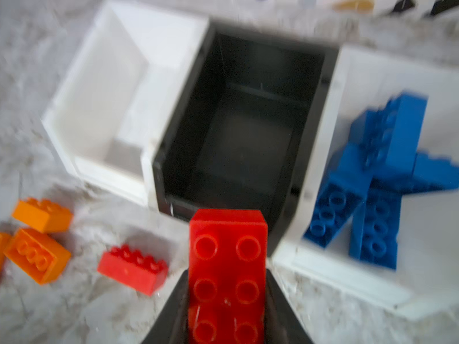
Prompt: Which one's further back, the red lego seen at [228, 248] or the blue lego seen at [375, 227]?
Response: The blue lego

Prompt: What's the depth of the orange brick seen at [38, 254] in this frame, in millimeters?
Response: 220mm

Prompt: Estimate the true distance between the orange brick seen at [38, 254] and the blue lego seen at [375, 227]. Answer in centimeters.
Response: 36.1cm

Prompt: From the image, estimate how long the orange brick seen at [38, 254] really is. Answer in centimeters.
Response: 7.0cm

